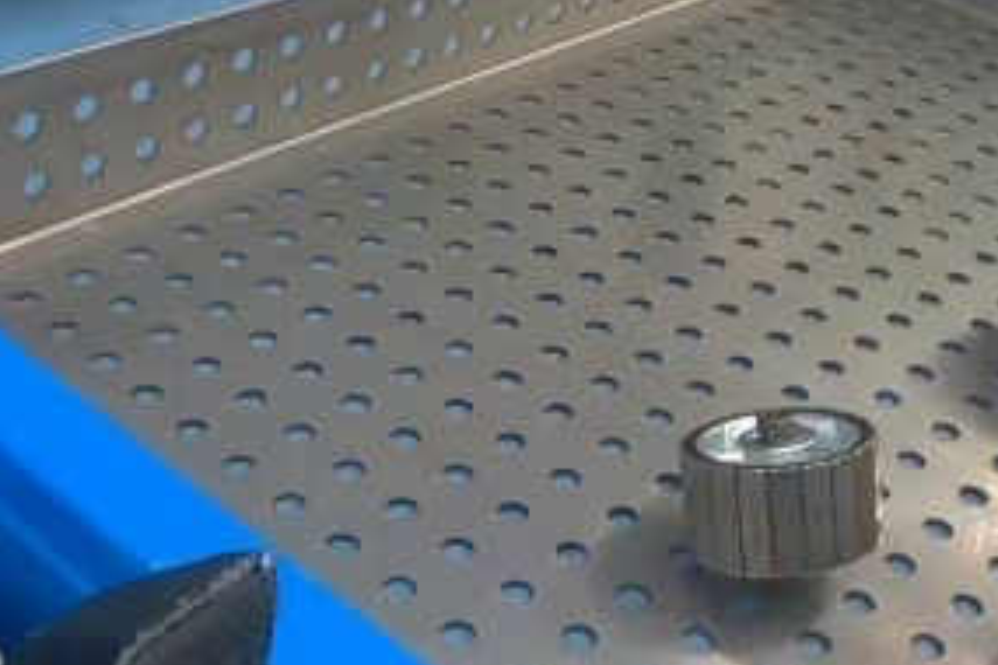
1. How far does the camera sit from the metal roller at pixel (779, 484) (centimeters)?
23.7 centimeters.
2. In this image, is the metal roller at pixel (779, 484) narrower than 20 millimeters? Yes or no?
No.
